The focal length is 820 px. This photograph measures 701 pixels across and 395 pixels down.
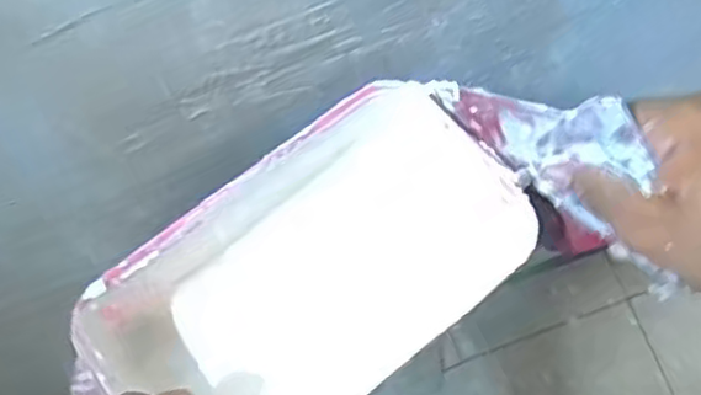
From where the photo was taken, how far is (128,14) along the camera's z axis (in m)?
0.397

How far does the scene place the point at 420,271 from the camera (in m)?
0.388

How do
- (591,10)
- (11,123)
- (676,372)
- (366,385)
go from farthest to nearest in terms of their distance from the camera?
(676,372) > (591,10) > (11,123) > (366,385)

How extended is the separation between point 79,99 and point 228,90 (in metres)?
0.084

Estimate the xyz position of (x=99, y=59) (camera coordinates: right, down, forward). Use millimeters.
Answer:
(-127, -70, 422)

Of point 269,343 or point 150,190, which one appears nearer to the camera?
point 269,343

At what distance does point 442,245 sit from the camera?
38.5 cm

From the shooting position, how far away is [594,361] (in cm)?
130.4

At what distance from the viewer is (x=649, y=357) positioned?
4.213 feet

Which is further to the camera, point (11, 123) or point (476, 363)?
point (476, 363)

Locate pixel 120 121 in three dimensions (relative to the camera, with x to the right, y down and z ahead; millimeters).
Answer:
(-133, -44, 480)

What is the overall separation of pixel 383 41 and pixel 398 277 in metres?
0.169

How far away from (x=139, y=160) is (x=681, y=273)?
35.1 centimetres

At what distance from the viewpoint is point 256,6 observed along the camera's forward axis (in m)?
0.423

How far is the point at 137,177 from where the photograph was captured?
565mm

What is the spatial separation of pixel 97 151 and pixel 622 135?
0.318 m

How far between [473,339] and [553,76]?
0.773 metres

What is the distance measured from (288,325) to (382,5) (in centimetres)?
18.7

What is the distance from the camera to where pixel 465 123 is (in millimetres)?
377

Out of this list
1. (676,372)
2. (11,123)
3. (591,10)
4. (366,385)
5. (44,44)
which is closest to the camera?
(366,385)

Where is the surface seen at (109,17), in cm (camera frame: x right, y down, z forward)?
(-11.4, -8.5, 39.6)

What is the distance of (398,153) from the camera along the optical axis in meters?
0.391

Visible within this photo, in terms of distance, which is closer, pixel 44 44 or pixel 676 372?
pixel 44 44
